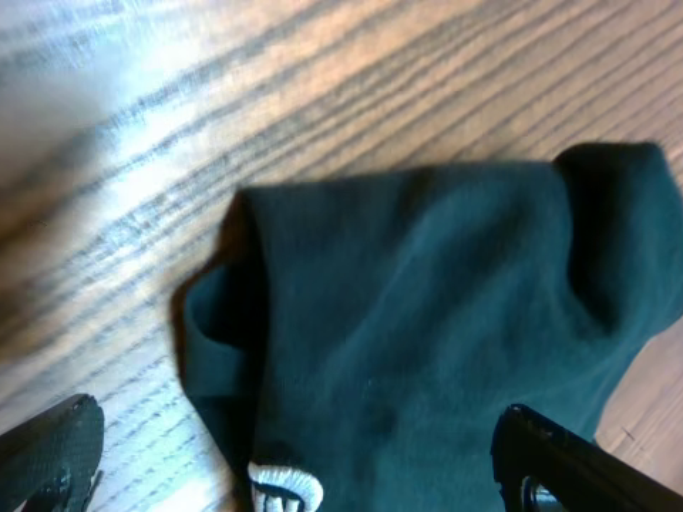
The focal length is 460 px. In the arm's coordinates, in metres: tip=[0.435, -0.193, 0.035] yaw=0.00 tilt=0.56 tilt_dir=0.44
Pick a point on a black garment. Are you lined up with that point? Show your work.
Black garment: pixel (453, 290)
Spot straight below the gripper: (236, 357)
Offset right in the picture ≈ 0.061 m
Offset up in the picture ≈ 0.014 m
Picture right, in the arm's axes = (cos(yaw), sin(yaw)) = (cos(0.00), sin(0.00)) = (1.000, 0.000)
Picture up, in the arm's axes = (-sin(yaw), cos(yaw)) = (0.000, 1.000)
Move = offset right * picture right + offset up * picture up = 0.061 * (1.000, 0.000) + 0.014 * (0.000, 1.000) = (0.061, 0.014) m
Target = tip + move = (0.435, -0.193) + (0.061, 0.014) = (0.496, -0.179) m
Distance to move = sqrt(0.061^2 + 0.014^2) = 0.063 m
Lined up (within 0.02 m)? 0.063 >= 0.02, so no
